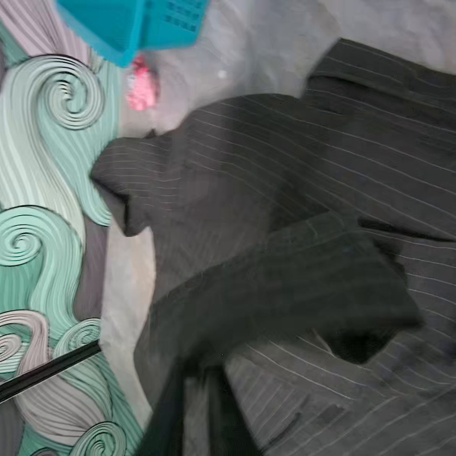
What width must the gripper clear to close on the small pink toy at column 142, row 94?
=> About 1.7 inches
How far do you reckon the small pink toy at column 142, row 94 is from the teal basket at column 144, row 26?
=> About 5.2 inches
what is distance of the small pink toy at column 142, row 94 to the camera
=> About 14.8 inches
